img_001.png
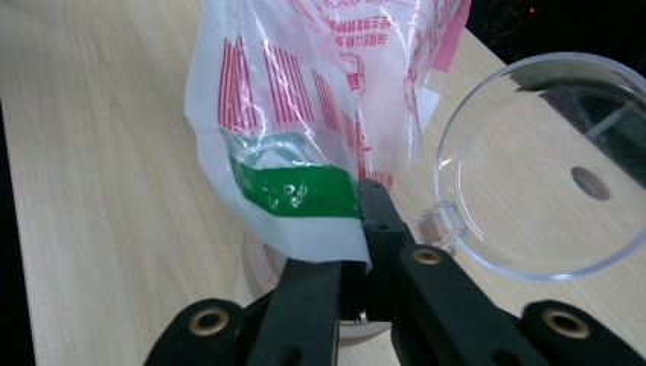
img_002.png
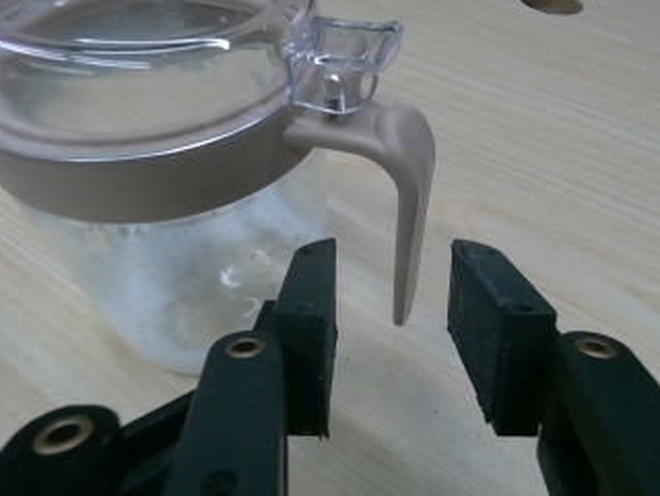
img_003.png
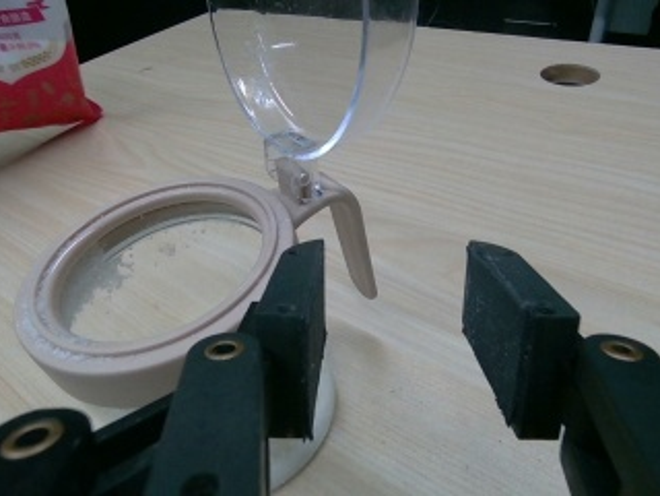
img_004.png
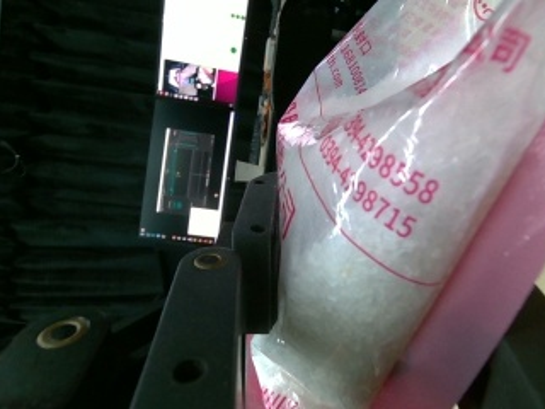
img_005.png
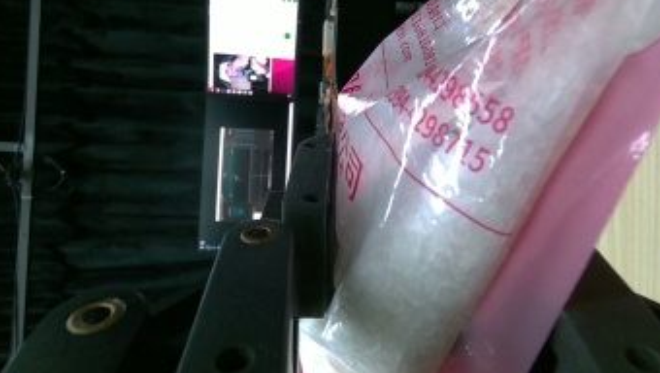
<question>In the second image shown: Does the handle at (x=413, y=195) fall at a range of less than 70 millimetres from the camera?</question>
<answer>No.</answer>
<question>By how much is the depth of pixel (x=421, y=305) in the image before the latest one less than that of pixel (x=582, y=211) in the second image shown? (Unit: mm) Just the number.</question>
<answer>135</answer>
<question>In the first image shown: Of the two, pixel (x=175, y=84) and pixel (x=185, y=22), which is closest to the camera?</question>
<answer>pixel (x=175, y=84)</answer>
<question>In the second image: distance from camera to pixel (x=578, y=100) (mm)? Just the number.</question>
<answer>257</answer>
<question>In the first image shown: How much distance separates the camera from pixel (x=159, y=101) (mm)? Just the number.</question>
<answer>278</answer>
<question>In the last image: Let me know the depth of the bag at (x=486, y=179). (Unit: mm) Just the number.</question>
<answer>66</answer>
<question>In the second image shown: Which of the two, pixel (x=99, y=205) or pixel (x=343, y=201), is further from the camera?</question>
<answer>pixel (x=343, y=201)</answer>
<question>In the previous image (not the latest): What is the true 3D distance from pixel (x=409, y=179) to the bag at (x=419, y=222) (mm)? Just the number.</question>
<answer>7</answer>
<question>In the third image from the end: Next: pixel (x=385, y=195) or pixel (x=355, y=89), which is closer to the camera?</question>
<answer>pixel (x=355, y=89)</answer>
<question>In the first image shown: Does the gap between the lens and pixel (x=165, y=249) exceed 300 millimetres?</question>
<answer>No.</answer>
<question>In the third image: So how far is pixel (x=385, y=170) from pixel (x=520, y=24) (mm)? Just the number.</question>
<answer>1993</answer>
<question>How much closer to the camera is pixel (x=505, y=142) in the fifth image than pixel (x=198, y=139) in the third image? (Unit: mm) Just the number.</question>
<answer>324</answer>
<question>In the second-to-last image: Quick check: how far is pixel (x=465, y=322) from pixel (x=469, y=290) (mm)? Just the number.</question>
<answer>6</answer>
